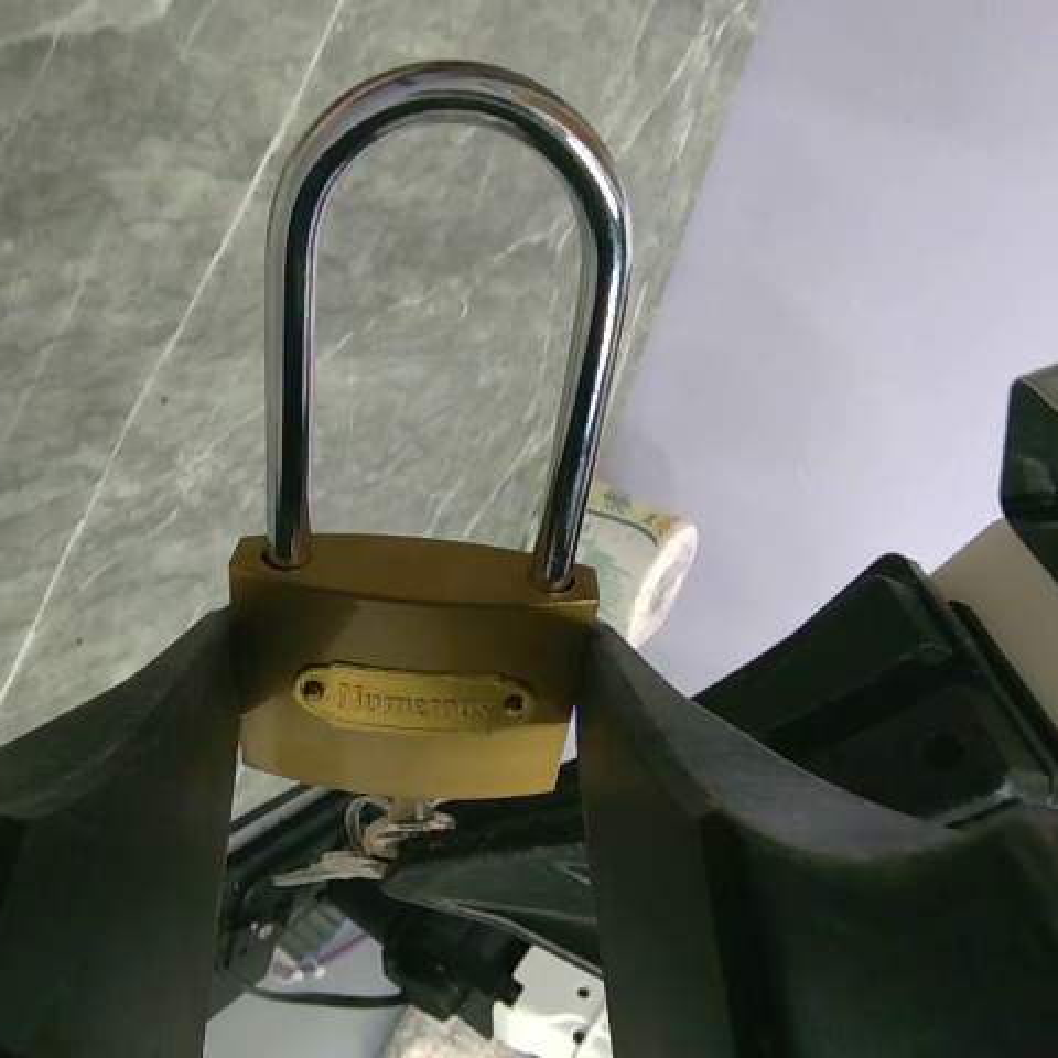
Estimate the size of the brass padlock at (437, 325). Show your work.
Real span ≈ 10.8 cm
Edges: (393, 793), (463, 65)
Span in pixels = √((463 − 393)² + (793 − 65)²) = 731 px
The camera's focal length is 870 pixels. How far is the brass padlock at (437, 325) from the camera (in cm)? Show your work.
Distance from the camera = focal length × real span / span in pixels = 870 × 10.8 / 731 = 12.9 cm
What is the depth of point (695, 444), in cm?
69.0
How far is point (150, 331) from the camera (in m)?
0.28
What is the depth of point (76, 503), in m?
0.29
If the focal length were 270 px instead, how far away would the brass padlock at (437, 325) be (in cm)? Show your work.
Distance from the camera = focal length × real span / span in pixels = 270 × 10.8 / 731 = 4.0 cm
